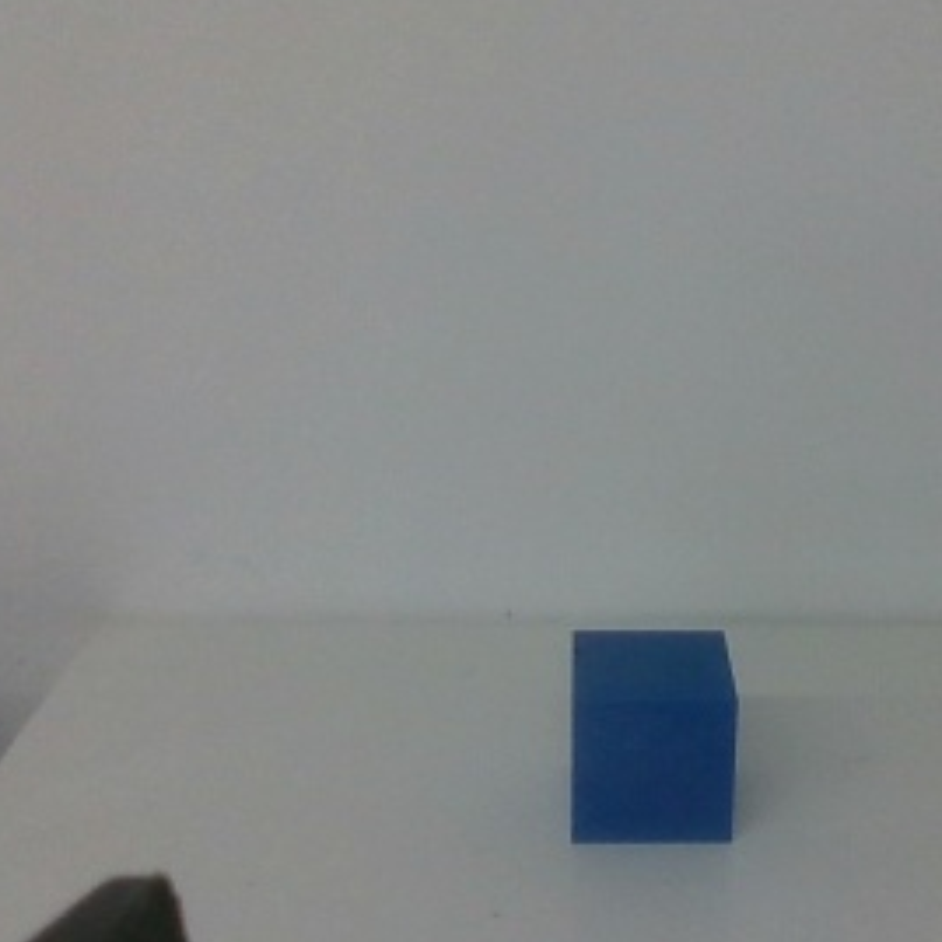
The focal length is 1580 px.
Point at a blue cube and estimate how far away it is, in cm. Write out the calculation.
Location: (660, 740)
Opposite edges: (654, 632), (654, 842)
Size in pixels = 842 - 632 = 210 px
Real size ≈ 6.9 cm
Depth = focal length × real size / size in pixels = 1580 × 6.9 / 210 = 51.9 cm
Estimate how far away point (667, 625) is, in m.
0.655
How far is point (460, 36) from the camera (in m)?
0.564
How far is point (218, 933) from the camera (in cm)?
45.6
